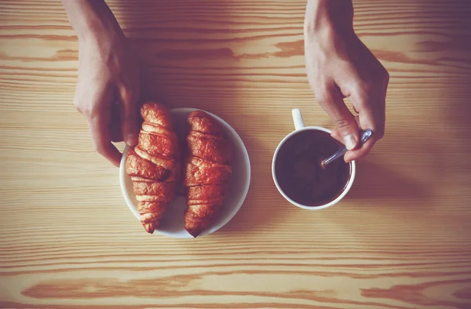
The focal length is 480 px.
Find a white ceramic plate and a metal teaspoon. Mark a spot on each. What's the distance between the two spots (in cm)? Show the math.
White ceramic plate: at (179, 199), depth: about 54.6 cm
Metal teaspoon: at (344, 149), depth: about 50.9 cm
Gap in the image plane: about 18.8 cm
Depth gap = 54.6 - 50.9 = 3.7 cm
Straight-line distance = sqrt(gap in the image plane^2 + depth gap^2) = sqrt(18.8^2 + 3.7^2) = 19.2 cm
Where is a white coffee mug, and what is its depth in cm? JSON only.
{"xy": [297, 130], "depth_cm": 51.9}
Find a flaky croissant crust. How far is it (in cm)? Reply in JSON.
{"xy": [155, 165], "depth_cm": 50.4}
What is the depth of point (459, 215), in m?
0.567
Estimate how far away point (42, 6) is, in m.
0.562
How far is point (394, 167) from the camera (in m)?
0.568
